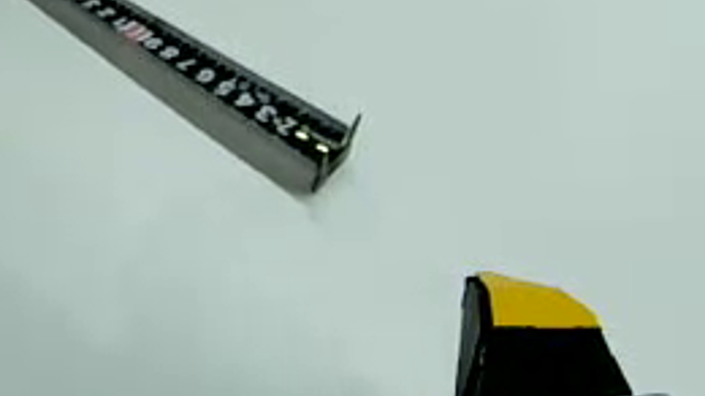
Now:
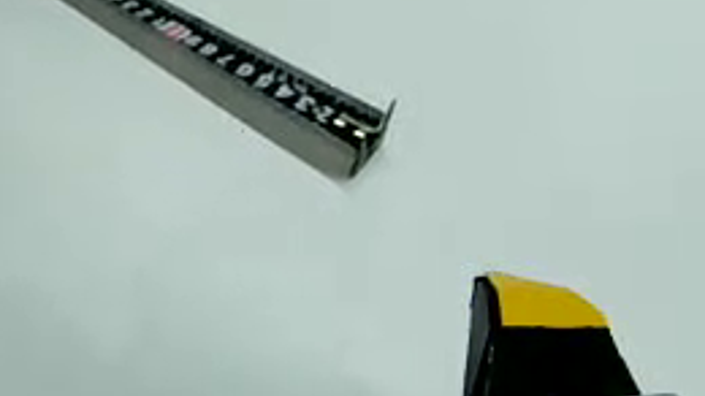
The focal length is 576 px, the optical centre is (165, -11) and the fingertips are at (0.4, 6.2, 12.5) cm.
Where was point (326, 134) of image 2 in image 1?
[287, 147]
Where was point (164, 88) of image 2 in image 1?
[124, 91]
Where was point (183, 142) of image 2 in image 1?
[139, 149]
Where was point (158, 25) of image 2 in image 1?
[119, 26]
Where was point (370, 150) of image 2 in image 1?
[332, 166]
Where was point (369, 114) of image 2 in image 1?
[332, 128]
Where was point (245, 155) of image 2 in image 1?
[208, 163]
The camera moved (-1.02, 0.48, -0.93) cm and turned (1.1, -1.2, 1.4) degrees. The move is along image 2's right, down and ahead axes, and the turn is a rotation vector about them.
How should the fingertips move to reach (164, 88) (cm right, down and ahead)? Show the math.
Match in image 1: (124, 91)
Lens distortion: small
Corrected for the turn = (124, 91) rotated by (-1.1, 1.2, -1.4) degrees = (139, 103)
Disparity in x = 139 - 164 = -25 px
Pixels from centre = 139 - 165 = -26 px
Depth = (focal length · move right - pixels from centre · move ahead) / disparity = (576 · (-1.02) - (-26) · (-0.93)) / (-25) = (-587.52 - 24.18) / (-25) = -611.7 / (-25) = 24.5 cm
Right of the camera = (x - centre x) · depth / focal length = (164 - 165) · 24.5 / 576 = 0.0 cm
Down from the camera = (y - centre y) · depth / focal length = (88 - (-11)) · 24.5 / 576 = 4.2 cm
From the fingertips = (right, down, depth) - fingertips = (0.0, 4.2, 24.5) - (0.4, 6.2, 12.5) = (-0.4, -2.0, 12.0) cm
Between the fingers? no
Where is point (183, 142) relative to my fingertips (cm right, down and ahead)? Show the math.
Match in image 1: (139, 149)
Lens distortion: small
Corrected for the turn = (139, 149) rotated by (-1.1, 1.2, -1.4) degrees = (155, 161)
Disparity in x = 155 - 183 = -28 px
Pixels from centre = 155 - 165 = -10 px
Depth = (focal length · move right - pixels from centre · move ahead) / disparity = (576 · (-1.02) - (-10) · (-0.93)) / (-28) = (-587.52 - 9.3) / (-28) = -596.82 / (-28) = 21.3 cm
Right of the camera = (x - centre x) · depth / focal length = (183 - 165) · 21.3 / 576 = 0.7 cm
Down from the camera = (y - centre y) · depth / focal length = (142 - (-11)) · 21.3 / 576 = 5.7 cm
From the fingertips = (right, down, depth) - fingertips = (0.7, 5.7, 21.3) - (0.4, 6.2, 12.5) = (0.3, -0.5, 8.8) cm
Between the fingers? no
